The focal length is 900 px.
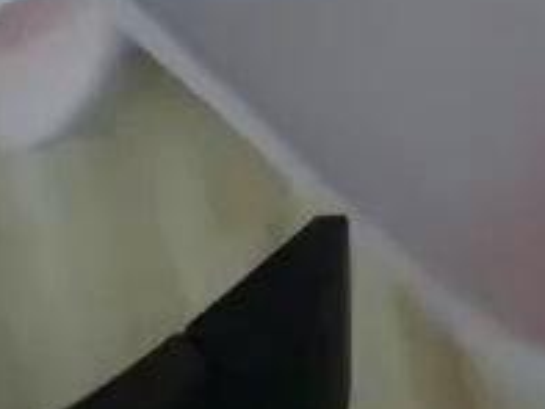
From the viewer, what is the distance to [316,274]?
0.290ft

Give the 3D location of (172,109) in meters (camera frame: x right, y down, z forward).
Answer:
(-0.047, -0.047, 0.443)

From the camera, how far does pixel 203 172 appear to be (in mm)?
444

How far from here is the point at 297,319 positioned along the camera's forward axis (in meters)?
0.078

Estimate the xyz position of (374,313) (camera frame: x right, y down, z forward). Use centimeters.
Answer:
(4.8, 5.0, 41.9)

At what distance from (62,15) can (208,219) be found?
120mm

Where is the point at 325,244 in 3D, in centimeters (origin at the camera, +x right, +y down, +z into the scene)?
(0.6, 0.4, 9.7)

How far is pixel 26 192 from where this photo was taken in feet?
1.617

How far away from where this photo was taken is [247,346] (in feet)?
0.241

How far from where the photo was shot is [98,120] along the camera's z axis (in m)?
0.464

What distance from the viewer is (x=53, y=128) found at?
396 mm

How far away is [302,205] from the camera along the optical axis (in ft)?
1.391

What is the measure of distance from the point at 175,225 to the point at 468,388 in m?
0.162

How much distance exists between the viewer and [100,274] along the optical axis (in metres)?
0.483
